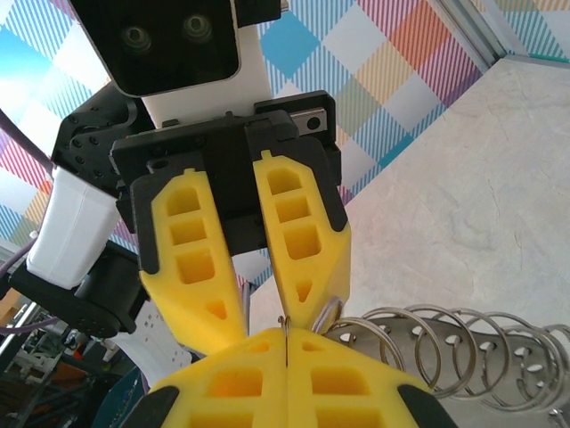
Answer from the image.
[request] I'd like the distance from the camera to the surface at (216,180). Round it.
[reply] about 6 inches
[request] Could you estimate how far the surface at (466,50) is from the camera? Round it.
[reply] about 26 inches
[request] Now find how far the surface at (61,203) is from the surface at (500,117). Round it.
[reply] about 23 inches
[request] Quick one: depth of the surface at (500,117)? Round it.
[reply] about 21 inches
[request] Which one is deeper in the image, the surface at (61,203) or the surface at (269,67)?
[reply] the surface at (269,67)
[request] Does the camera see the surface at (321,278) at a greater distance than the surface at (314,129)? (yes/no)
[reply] no
